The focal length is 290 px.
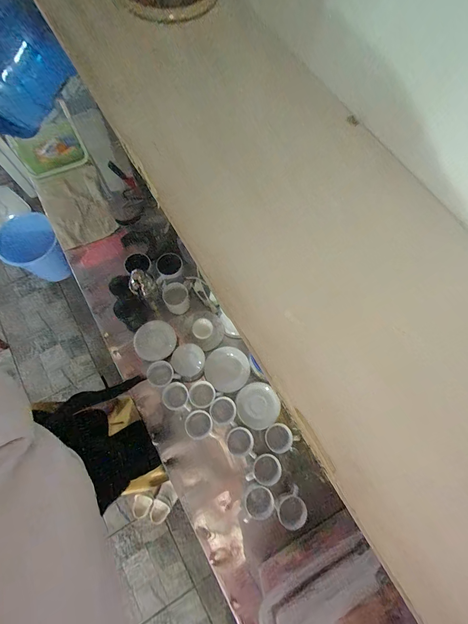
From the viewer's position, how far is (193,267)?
1052 mm

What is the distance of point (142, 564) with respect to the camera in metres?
1.53

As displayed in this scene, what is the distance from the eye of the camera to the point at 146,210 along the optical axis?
99.8 cm

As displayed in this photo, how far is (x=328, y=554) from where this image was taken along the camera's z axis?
717 millimetres

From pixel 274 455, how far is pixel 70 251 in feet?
3.65

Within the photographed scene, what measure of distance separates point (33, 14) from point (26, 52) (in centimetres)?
28.9

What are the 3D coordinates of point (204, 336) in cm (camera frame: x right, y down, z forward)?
(-10.5, 8.8, 105.3)

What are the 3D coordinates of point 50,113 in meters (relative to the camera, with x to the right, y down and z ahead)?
(-0.725, -0.783, 1.153)

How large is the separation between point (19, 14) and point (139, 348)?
932 millimetres

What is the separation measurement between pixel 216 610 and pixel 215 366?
1387 millimetres

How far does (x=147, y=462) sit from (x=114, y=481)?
0.450 ft

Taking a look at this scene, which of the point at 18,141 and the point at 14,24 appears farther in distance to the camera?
the point at 18,141

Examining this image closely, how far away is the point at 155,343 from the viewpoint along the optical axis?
3.477 feet

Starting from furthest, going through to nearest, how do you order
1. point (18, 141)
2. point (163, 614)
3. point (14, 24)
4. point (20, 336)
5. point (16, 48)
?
point (20, 336), point (163, 614), point (18, 141), point (16, 48), point (14, 24)

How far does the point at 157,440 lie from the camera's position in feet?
3.32

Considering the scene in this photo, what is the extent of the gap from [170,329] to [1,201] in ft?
6.99

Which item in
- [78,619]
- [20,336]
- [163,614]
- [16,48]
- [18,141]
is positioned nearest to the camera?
[78,619]

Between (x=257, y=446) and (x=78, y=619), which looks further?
(x=257, y=446)

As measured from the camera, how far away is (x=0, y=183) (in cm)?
205.3

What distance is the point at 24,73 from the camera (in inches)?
37.29

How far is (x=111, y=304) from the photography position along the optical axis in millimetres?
1052

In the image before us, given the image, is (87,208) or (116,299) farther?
(87,208)

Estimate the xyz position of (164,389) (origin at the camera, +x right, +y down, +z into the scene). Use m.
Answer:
(-0.229, 0.256, 0.968)
